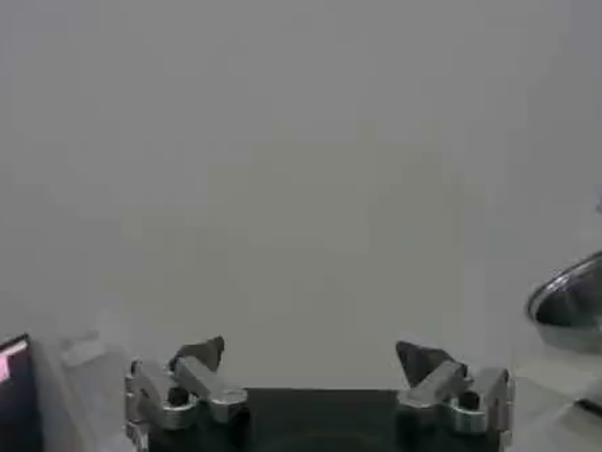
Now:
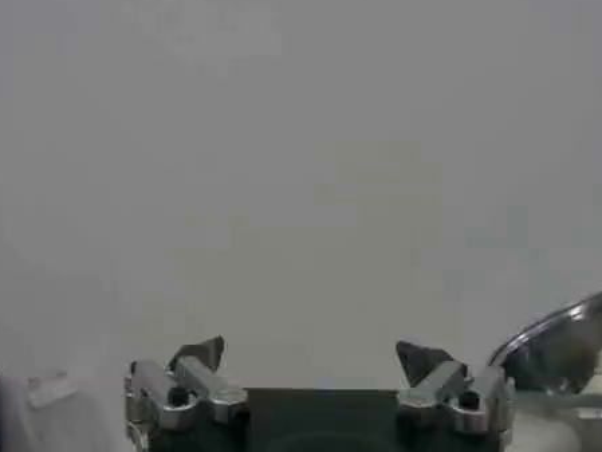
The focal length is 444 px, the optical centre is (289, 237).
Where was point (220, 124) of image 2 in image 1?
[237, 75]
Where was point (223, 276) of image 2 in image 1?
[246, 233]
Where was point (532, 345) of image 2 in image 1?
[571, 287]
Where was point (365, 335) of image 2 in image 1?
[391, 287]
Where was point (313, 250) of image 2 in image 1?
[336, 202]
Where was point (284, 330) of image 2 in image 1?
[310, 284]
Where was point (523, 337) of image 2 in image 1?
[561, 279]
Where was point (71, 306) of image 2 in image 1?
[96, 268]
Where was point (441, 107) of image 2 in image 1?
[467, 48]
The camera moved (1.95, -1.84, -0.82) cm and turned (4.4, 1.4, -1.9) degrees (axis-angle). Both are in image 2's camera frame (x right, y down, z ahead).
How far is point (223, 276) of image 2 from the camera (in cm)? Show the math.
Match in image 1: (246, 233)
Lens distortion: small
With the camera's turn undone = (246, 233) rotated by (-4.4, -1.4, 1.9) degrees = (235, 266)
Parallax in x = 235 - 223 = 12 px
Pixels from centre = 235 - 289 = -54 px
Depth = (focal length * move right - pixels from centre * move ahead) / parallax = (444 * 1.95 - (-54) * (-0.82)) / 12 = (865.8 - 44.28) / 12 = 821.52 / 12 = 68.5 cm
